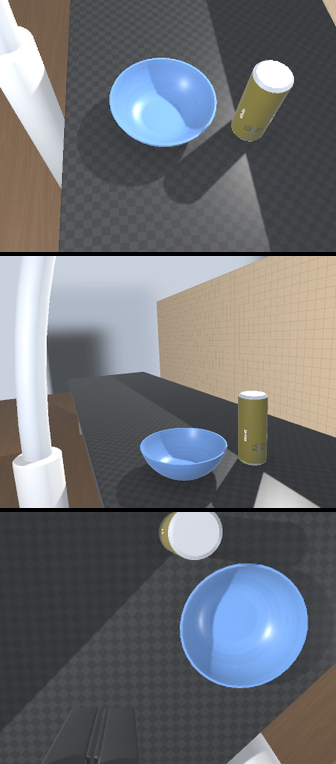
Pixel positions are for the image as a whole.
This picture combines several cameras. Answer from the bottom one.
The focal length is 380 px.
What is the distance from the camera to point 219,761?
1.930 ft

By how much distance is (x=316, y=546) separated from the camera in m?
0.51

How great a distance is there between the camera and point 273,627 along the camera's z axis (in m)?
0.53

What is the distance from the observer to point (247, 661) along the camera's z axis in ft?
1.73

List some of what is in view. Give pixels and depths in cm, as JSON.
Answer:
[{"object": "can", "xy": [191, 531], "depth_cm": 36.3}, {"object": "bowl", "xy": [243, 625], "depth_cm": 53.1}]

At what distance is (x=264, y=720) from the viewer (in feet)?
1.89

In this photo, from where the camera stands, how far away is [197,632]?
51.7 centimetres

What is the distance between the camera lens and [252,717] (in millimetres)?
574

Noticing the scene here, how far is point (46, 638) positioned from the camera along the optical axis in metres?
0.51
